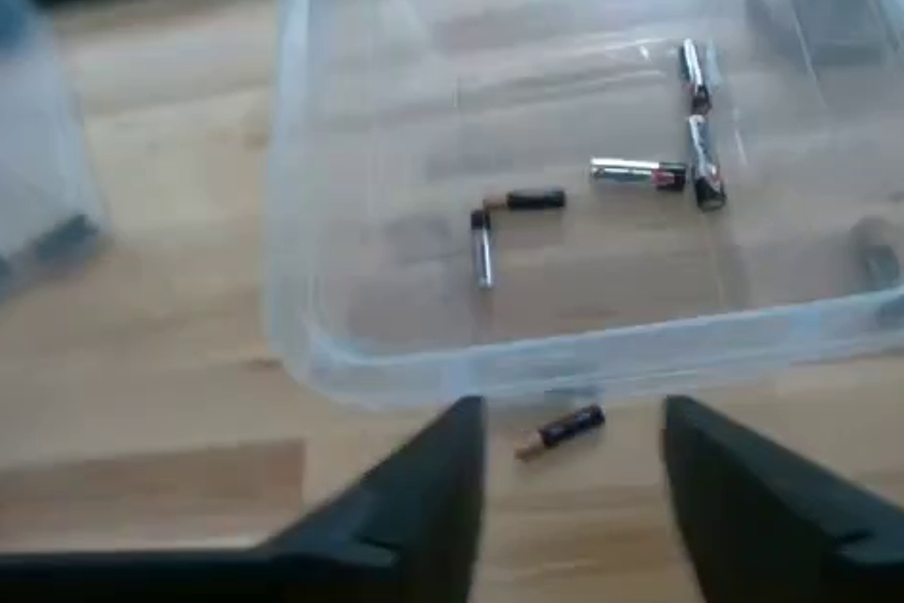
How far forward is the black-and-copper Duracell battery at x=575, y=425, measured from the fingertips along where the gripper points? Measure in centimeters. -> 16.3 centimeters.
